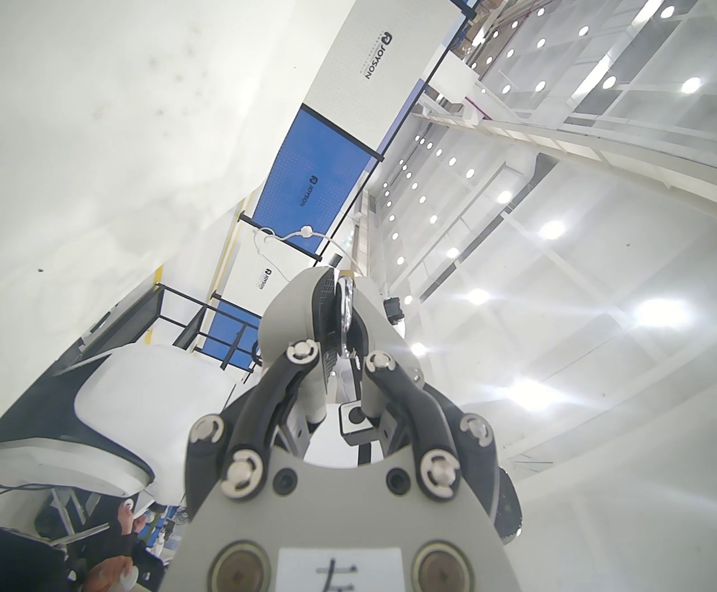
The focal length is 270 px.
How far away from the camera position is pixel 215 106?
0.228m

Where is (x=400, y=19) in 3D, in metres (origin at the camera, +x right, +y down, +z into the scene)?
(0.445, -2.377, 2.134)

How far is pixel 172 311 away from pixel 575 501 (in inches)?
300.89

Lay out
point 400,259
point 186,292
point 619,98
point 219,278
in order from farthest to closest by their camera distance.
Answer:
point 400,259, point 619,98, point 219,278, point 186,292

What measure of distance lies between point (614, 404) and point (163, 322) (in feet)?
25.570

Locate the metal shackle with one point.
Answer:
(345, 305)

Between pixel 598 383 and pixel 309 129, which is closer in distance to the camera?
pixel 309 129

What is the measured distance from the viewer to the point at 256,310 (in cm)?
465.5

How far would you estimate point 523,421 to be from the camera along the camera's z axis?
647.6 centimetres

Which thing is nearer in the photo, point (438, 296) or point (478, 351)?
point (478, 351)

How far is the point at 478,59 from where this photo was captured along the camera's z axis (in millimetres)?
10688

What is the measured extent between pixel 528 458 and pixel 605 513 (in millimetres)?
1841

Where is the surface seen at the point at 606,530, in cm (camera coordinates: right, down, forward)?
(457.1, 412.7, 411.4)

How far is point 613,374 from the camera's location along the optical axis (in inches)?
201.40

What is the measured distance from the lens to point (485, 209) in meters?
9.435

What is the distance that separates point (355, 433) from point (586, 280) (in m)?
8.257

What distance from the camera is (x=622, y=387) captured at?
4.898 meters

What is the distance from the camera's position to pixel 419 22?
83.84 inches
